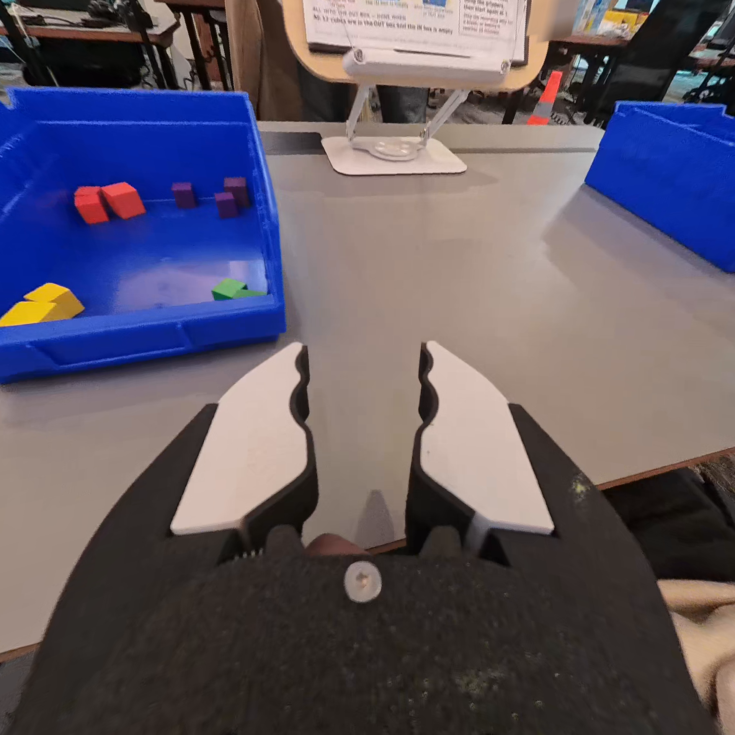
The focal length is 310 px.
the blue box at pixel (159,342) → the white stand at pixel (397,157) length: 19.4 inches
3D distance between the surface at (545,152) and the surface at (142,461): 32.1 inches
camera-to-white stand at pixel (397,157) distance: 20.1 inches
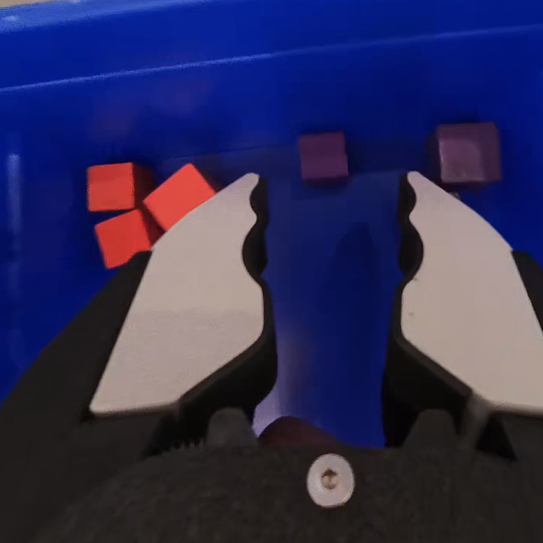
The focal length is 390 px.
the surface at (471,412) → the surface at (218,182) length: 6.2 inches
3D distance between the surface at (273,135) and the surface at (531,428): 5.9 inches
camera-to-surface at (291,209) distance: 7.4 inches
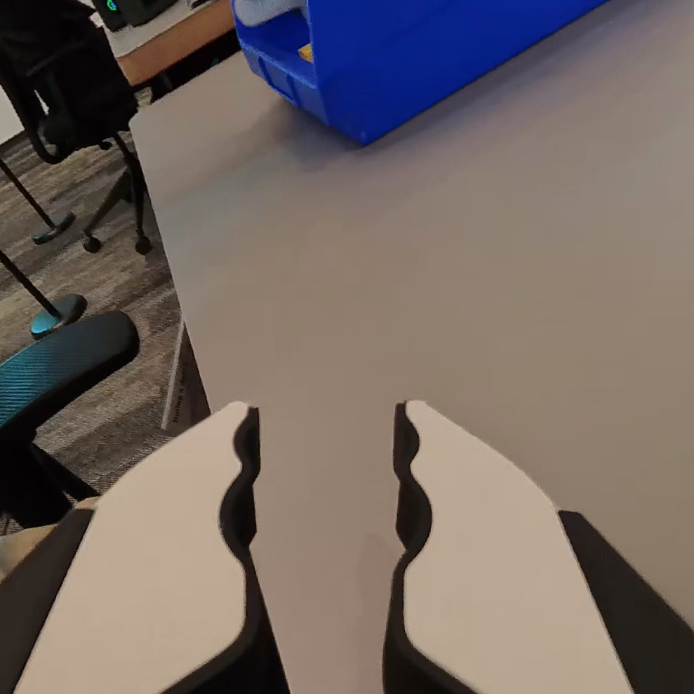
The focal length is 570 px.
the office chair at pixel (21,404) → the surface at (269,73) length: 12.7 inches
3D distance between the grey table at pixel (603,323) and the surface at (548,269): 1.7 inches
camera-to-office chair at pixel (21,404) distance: 16.6 inches
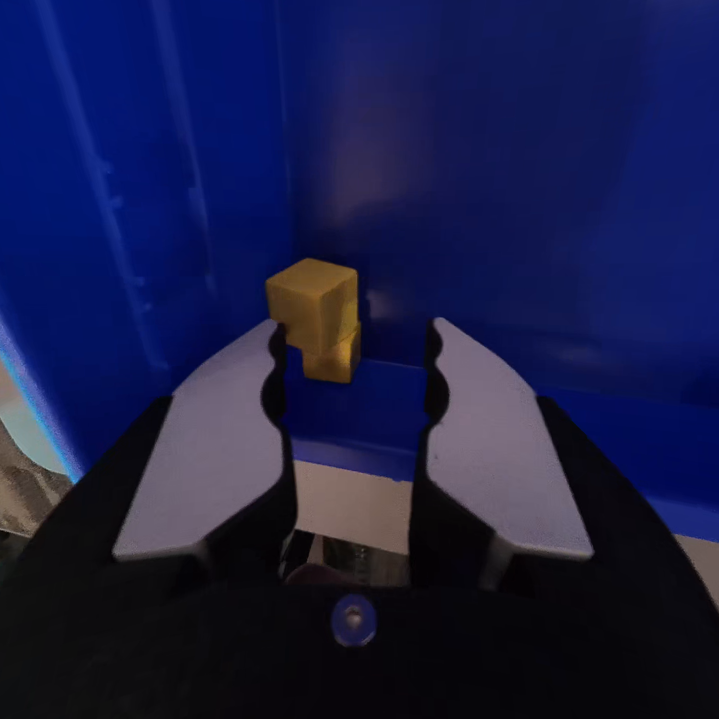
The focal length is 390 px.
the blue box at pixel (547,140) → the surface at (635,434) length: 4.2 inches
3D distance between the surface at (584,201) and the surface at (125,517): 5.8 inches
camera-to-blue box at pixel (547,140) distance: 4.6 inches
